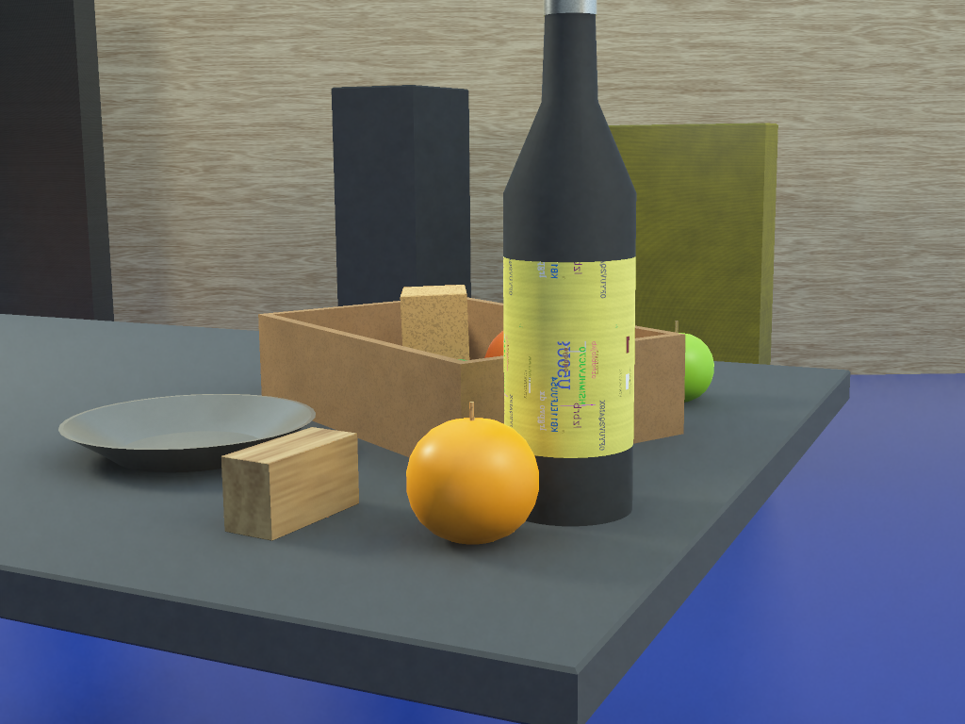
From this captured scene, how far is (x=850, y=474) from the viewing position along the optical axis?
10.360 ft

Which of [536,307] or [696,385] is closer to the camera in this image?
[536,307]

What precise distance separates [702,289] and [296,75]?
185.8 cm

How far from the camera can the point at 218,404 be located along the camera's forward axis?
37.26 inches

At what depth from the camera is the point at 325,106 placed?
4.278 m

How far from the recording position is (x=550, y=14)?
679mm

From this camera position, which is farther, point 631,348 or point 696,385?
point 696,385

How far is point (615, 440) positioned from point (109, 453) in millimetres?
337

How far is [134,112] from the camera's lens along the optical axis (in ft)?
14.000

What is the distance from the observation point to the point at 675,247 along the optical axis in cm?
309.4

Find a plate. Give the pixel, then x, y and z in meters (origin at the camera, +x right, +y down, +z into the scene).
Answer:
(184, 429), at (-0.223, 0.050, 0.924)

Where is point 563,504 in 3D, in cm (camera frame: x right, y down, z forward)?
(4.6, 8.1, 69.9)

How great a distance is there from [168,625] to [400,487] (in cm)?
21.3

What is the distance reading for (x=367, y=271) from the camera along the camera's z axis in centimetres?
326.2

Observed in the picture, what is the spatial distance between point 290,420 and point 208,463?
95mm

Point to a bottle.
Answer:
(571,287)

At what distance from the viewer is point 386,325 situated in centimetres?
109.7

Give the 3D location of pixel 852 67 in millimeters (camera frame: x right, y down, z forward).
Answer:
(1287, -1025, 4295)

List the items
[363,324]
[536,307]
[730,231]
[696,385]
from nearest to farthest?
1. [536,307]
2. [696,385]
3. [363,324]
4. [730,231]
